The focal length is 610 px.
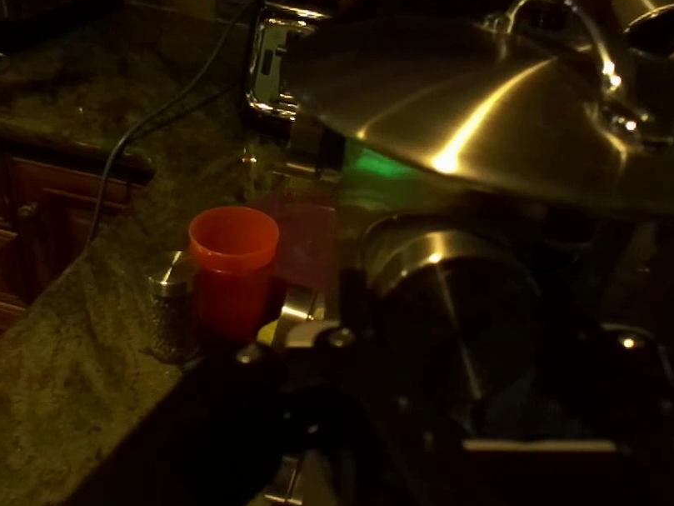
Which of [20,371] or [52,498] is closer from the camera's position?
[52,498]

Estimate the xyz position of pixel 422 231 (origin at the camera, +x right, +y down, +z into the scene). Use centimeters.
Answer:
(2.2, -0.6, 15.7)

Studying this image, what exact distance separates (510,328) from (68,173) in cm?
86.0

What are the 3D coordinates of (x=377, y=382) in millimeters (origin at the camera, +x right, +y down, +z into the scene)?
(7, 21, 102)

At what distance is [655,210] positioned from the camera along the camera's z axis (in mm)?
141

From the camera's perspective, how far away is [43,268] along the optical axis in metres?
1.011

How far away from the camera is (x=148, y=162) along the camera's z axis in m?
0.819

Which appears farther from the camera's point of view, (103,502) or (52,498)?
(52,498)

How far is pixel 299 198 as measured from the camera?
0.732m

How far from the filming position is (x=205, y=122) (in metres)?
0.927

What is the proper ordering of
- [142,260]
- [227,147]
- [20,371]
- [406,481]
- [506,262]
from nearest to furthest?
[406,481] → [506,262] → [20,371] → [142,260] → [227,147]

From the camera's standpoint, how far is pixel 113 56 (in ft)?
3.582

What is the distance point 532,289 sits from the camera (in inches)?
5.97

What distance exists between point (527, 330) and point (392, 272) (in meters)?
0.037

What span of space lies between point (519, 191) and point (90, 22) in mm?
1274

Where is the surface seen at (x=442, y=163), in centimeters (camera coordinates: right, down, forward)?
(2.6, -2.2, 14.7)

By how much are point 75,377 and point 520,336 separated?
0.446m

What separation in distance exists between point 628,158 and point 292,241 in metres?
0.545

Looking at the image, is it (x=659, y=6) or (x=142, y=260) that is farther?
(x=142, y=260)

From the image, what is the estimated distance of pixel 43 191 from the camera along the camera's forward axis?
91.6cm

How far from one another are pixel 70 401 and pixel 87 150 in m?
0.460

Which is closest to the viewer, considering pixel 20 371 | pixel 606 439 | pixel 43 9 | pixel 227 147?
pixel 606 439

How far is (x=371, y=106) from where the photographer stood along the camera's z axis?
0.553 ft
